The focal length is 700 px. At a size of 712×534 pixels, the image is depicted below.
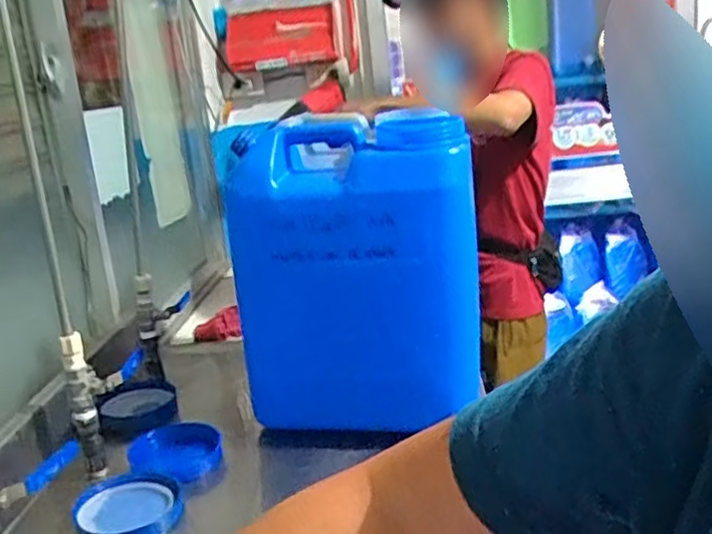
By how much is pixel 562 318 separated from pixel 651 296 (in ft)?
8.702

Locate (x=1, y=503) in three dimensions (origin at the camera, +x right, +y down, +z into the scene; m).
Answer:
(-0.333, 0.222, 0.655)

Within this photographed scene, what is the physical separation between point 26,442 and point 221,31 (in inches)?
52.56

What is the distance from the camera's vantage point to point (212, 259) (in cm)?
180.9

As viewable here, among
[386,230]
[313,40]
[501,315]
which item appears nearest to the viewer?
[386,230]

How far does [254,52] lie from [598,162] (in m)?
1.120

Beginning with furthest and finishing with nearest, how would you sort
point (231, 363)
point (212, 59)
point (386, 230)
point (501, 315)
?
point (212, 59) → point (501, 315) → point (231, 363) → point (386, 230)

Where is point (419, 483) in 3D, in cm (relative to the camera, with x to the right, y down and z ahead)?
(3.3, 11.3, 36.3)

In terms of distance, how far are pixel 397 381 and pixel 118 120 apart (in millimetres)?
764

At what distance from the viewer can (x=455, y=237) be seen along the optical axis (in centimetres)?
90.9

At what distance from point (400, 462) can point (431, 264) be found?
1.801 feet

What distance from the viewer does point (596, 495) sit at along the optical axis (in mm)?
296

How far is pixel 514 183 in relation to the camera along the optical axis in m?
1.522

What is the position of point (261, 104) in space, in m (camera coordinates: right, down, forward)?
(-0.285, -0.490, 2.101)

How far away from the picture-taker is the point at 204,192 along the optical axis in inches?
74.23

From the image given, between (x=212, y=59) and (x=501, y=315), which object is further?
(x=212, y=59)

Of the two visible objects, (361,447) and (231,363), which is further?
(231,363)

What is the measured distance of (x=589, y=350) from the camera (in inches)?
11.95

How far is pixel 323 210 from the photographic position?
881 mm

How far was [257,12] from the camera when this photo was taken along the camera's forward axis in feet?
6.747

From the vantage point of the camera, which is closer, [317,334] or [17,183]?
[317,334]

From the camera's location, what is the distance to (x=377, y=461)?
1.237 ft

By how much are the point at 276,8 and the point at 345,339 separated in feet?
4.824
